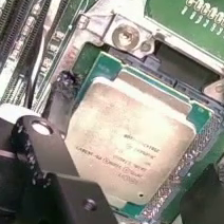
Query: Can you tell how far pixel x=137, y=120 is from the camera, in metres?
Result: Roughly 0.146 m from the viewpoint.
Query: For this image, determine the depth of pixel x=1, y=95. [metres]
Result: 0.147 m, roughly.
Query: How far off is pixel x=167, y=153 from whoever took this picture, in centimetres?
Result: The depth is 15.2 cm.
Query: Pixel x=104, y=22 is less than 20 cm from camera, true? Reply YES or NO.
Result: YES
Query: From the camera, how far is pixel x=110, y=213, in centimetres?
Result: It's 8.5 cm away.
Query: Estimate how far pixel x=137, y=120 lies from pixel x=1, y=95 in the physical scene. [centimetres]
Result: The distance is about 4.8 cm.
